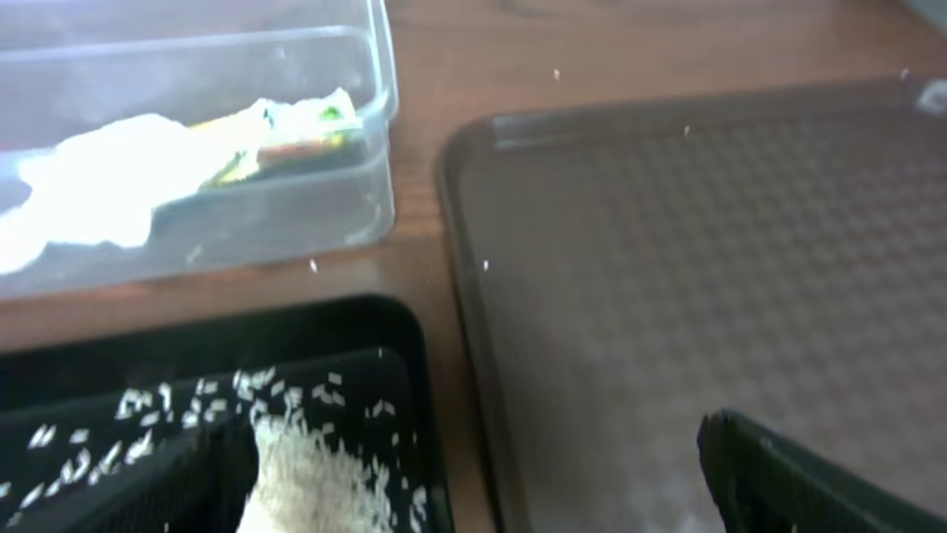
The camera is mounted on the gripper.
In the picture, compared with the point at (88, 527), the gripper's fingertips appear higher.
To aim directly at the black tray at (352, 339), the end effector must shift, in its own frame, down.
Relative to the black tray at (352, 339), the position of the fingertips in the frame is lower.
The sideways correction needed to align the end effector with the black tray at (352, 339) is 6.1cm to the left.
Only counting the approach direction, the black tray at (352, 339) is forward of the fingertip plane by 12.7cm.
